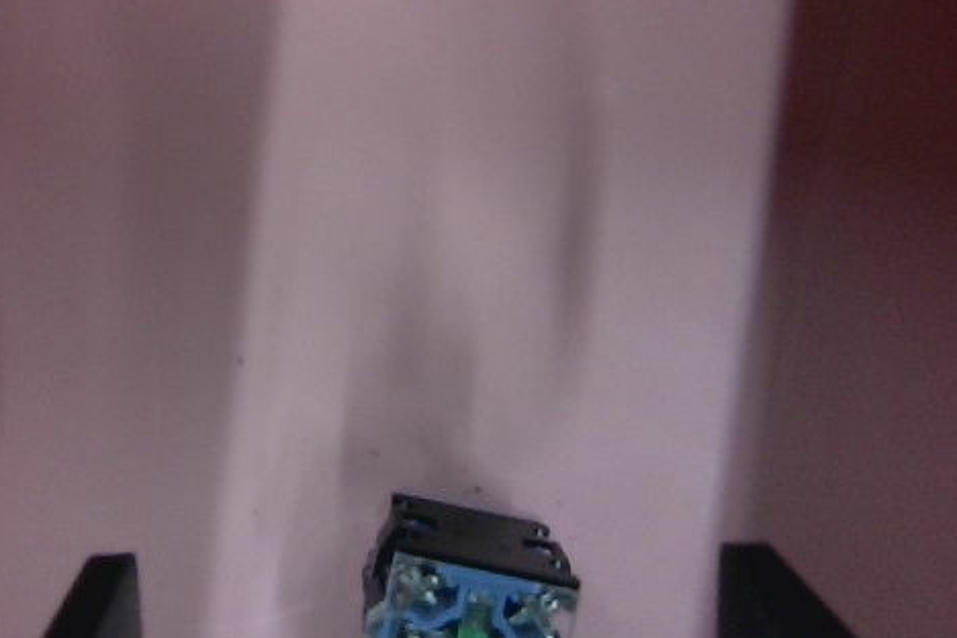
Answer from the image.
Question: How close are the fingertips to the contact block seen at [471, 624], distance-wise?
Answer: approx. 1.4cm

